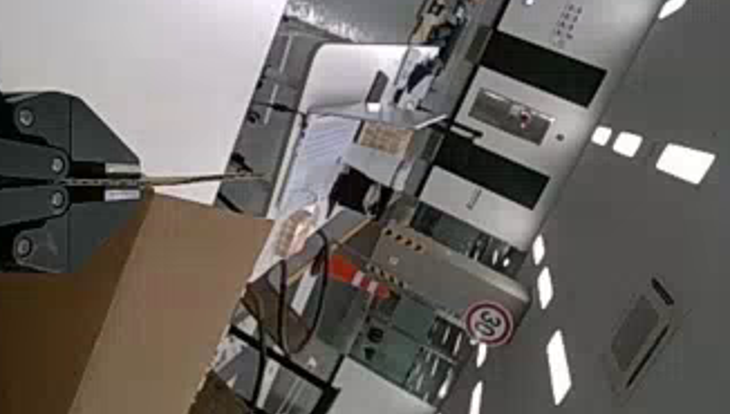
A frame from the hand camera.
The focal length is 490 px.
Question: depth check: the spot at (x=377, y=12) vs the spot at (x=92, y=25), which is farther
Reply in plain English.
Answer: The spot at (x=377, y=12) is more distant.

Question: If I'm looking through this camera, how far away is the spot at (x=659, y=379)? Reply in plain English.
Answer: It's roughly 11.0 ft from the lens.

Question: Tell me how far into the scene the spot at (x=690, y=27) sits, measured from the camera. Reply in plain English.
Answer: Somewhere near 21.1 ft.

